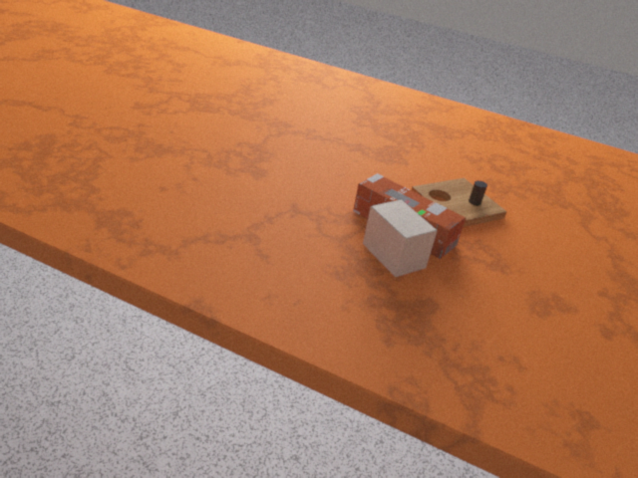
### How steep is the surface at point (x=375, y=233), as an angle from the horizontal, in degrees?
90

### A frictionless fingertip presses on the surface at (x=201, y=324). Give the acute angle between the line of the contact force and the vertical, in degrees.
90

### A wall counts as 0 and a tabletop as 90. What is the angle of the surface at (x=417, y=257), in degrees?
0

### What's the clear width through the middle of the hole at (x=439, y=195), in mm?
29

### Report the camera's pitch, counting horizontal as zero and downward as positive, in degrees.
35

